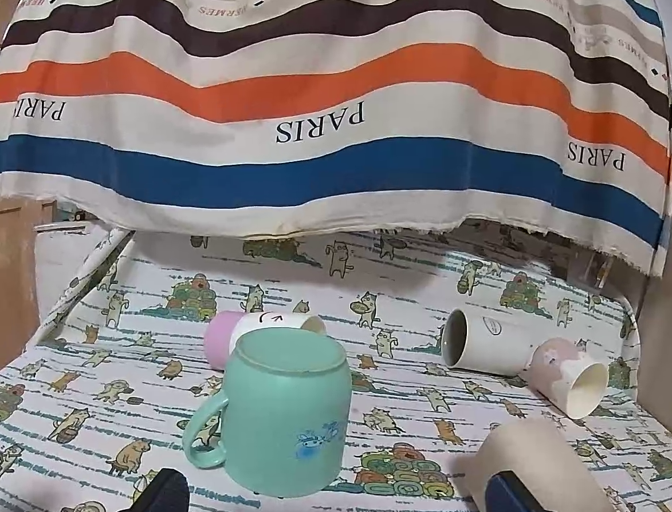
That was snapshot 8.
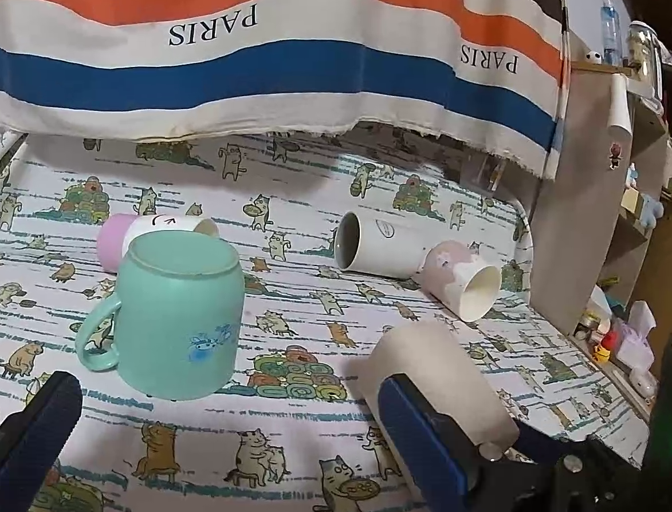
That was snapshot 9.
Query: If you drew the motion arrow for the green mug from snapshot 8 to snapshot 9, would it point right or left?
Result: Left.
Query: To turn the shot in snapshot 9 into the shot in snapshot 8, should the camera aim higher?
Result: Yes.
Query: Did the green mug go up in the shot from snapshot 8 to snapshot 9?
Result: Yes.
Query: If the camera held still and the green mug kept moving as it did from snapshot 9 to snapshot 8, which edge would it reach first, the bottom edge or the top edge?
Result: The bottom edge.
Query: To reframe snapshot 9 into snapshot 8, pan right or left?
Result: Left.
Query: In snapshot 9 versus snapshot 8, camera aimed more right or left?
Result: Right.
